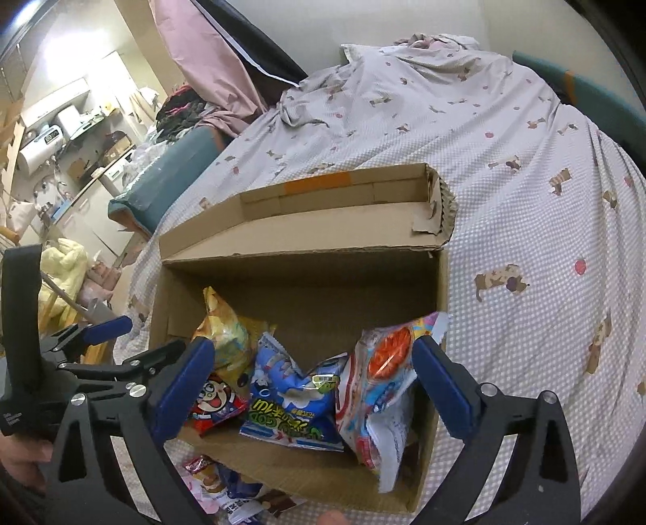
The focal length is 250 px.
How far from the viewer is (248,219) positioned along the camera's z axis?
39.1 centimetres

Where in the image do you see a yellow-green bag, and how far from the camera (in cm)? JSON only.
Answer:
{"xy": [222, 331], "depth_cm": 20.3}

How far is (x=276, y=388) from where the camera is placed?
0.655ft

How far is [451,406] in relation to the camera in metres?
0.067

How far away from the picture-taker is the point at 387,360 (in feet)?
0.449

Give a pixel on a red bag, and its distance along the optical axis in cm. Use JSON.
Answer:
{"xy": [217, 404], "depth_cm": 21.5}

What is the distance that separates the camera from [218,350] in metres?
0.200

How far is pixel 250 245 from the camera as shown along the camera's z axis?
0.722 ft

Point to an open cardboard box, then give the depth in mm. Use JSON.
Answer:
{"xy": [442, 282], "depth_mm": 132}

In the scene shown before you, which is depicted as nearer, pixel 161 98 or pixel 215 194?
pixel 215 194

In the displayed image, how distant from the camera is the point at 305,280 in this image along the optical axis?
25.0 centimetres

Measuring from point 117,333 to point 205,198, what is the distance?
40.6 centimetres

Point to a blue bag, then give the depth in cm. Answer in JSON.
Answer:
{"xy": [295, 400], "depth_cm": 19.2}

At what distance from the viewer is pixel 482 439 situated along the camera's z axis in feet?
0.143

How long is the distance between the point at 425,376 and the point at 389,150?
48.3cm

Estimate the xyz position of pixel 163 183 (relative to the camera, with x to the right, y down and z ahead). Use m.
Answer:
(-0.363, -0.205, 0.501)

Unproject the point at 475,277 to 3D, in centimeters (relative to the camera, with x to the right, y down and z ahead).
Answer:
(19.5, 1.1, 25.3)

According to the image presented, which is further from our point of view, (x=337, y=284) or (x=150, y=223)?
(x=150, y=223)

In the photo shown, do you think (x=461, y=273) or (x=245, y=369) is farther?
(x=461, y=273)

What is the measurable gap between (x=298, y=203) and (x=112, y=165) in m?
2.802

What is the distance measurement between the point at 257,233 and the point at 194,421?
0.710 feet
